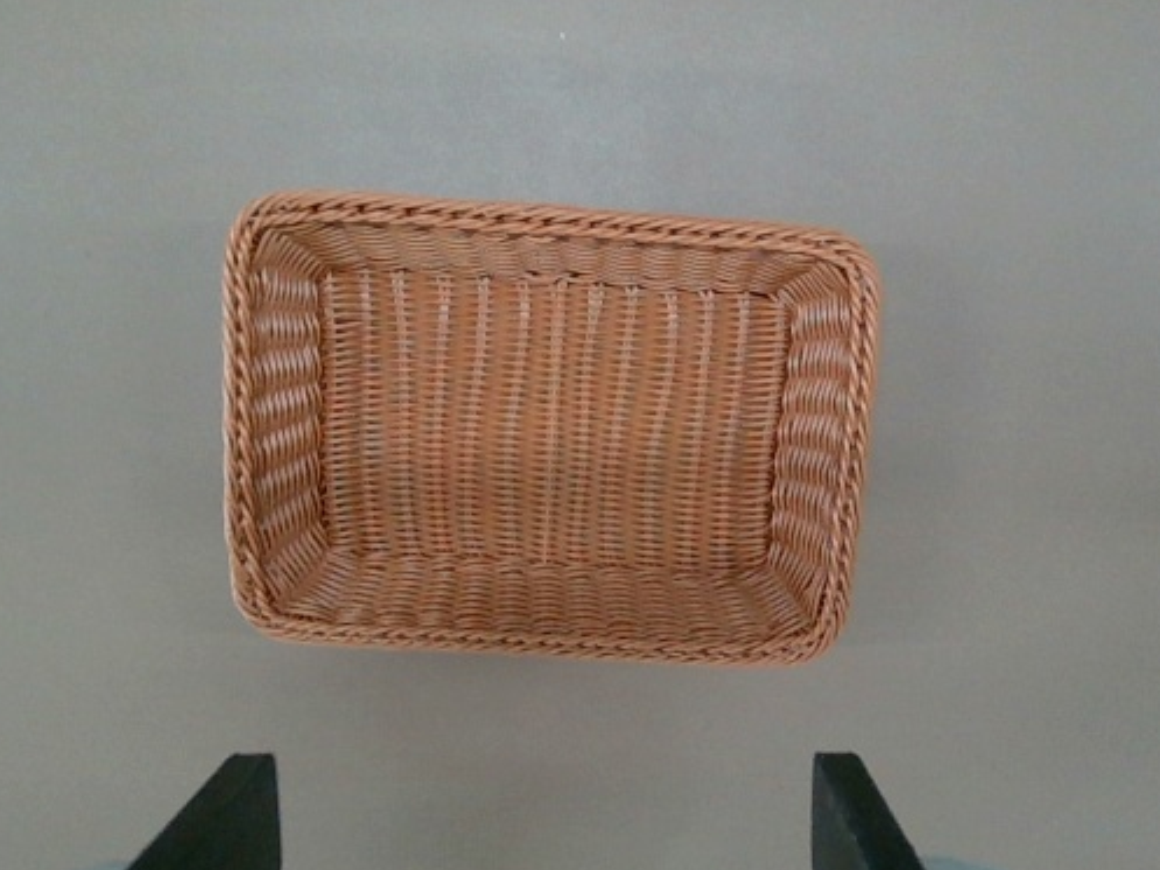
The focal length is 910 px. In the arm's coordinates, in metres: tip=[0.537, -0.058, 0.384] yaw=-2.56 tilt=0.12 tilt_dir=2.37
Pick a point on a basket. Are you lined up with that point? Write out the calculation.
Basket: pixel (528, 428)
Spot straight below the gripper: (569, 406)
Error right in the image ≈ -0.024 m
Error up in the image ≈ -0.012 m
Image right, in the arm's axes = (cos(yaw), sin(yaw)) = (cos(-2.56), sin(-2.56)) = (-0.836, -0.549)
Image up, in the arm's axes = (-sin(yaw), cos(yaw)) = (0.549, -0.836)
Move = error right · image right + error up · image up = -0.024 · (-0.836, -0.549) + (-0.012) · (0.549, -0.836) = (0.013, 0.023) m
New position = tip + move = (0.537, -0.058) + (0.013, 0.023) = (0.550, -0.035) m
Length of the move = √(0.013² + 0.023²) = 0.026 m
Lined up (within 0.02 m)? 0.026 ≥ 0.02, so no
